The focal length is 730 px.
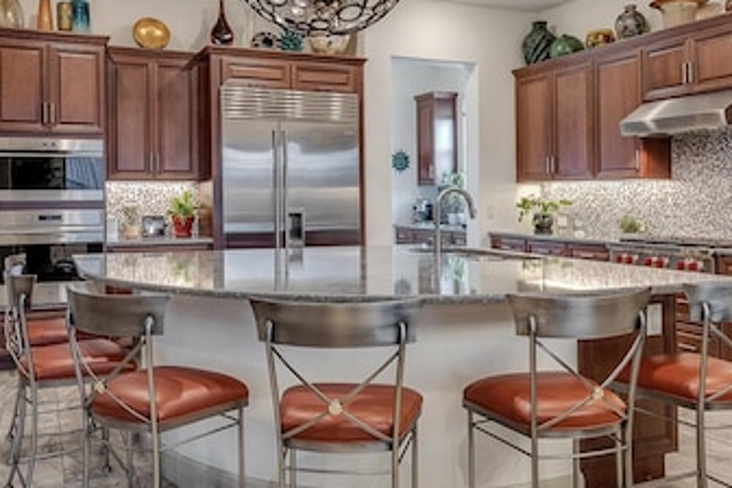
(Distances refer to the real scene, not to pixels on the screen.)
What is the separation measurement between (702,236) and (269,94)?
141 inches

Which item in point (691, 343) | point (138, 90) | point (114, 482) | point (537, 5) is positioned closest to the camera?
point (114, 482)

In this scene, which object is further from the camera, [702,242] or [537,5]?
[537,5]

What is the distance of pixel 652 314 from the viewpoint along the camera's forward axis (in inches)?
121

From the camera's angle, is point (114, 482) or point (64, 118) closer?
point (114, 482)

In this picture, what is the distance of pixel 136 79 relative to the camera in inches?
233

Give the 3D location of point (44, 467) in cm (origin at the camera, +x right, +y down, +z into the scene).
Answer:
(-150, 104, 337)

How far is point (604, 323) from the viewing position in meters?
2.19

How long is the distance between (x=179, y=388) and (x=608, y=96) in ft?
15.7

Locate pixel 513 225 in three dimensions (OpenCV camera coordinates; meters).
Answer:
(1.44, -0.19, 7.30)

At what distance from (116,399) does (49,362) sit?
80 centimetres

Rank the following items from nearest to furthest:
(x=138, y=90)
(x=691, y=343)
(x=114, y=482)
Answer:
1. (x=114, y=482)
2. (x=691, y=343)
3. (x=138, y=90)

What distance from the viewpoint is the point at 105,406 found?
2.41m

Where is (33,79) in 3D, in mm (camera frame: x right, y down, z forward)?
(-2464, -1218, 5326)

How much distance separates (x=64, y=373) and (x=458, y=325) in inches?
62.6

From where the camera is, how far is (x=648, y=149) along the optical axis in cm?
585

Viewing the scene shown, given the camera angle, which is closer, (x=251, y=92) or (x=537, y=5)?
(x=251, y=92)

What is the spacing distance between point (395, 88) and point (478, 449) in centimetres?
704

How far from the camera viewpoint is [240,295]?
2.39 metres

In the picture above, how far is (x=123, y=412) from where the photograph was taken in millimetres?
2371

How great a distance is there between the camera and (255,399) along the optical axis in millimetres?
2805

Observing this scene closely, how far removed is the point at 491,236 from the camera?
715 centimetres

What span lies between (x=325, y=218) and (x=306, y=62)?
4.41 ft
